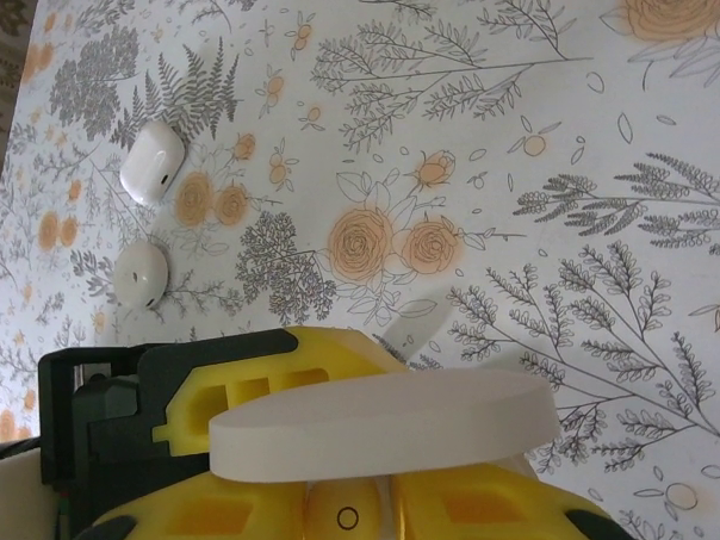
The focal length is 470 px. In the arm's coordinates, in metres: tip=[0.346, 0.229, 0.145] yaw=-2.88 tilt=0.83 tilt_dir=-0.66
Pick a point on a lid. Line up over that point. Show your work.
Lid: pixel (386, 426)
Spot straight below the gripper: (347, 463)
Gap right in the image ≈ 0.021 m
Gap up in the image ≈ 0.010 m
Image right, in the arm's axes = (cos(yaw), sin(yaw)) = (cos(-2.88), sin(-2.88)) = (-0.966, -0.259)
Image up, in the arm's axes = (-sin(yaw), cos(yaw)) = (0.259, -0.966)
Move = gap right · image right + gap up · image up = 0.021 · (-0.966, -0.259) + 0.010 · (0.259, -0.966) = (-0.018, -0.015) m
Target = tip + move = (0.346, 0.229) + (-0.018, -0.015) = (0.328, 0.214) m
Length of the move = √((-0.018)² + (-0.015)²) = 0.023 m
Lined up to begin with (within 0.02 m)? 0.023 ≥ 0.02, so no
